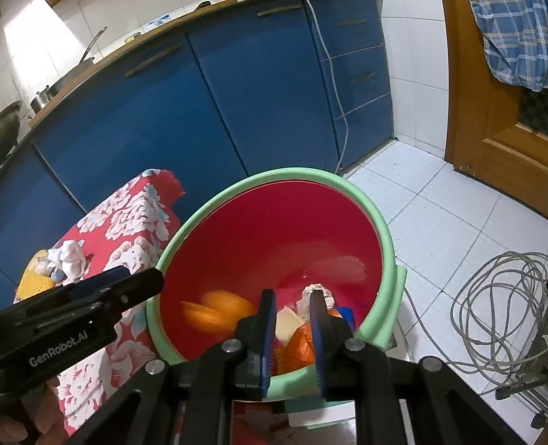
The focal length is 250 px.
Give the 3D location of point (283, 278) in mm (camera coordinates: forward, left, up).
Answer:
(421, -16, -94)

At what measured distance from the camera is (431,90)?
31.03 inches

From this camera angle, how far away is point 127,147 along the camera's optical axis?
0.550 m

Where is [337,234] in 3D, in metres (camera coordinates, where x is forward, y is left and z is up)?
(0.308, -0.080, -0.014)

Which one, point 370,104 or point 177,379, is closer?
point 177,379

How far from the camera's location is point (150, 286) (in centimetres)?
15.1

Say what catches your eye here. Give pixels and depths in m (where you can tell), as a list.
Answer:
- orange net [217, 310]
- white tiled floor [439, 223]: 0.757 m
- yellow foam net [34, 283]

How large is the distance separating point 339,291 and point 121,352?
1.103 ft

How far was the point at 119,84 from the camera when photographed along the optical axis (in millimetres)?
458

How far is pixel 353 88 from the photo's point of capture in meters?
0.846

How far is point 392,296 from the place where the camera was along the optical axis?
0.568 feet

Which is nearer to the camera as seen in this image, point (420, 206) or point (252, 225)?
point (252, 225)

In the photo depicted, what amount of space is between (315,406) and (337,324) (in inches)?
13.20

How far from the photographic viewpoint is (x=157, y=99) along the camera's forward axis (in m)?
0.533

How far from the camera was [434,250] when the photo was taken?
70.2cm

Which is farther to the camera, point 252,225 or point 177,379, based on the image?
point 252,225

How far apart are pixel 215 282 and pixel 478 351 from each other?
27.02 inches

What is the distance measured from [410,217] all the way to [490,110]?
51.9cm
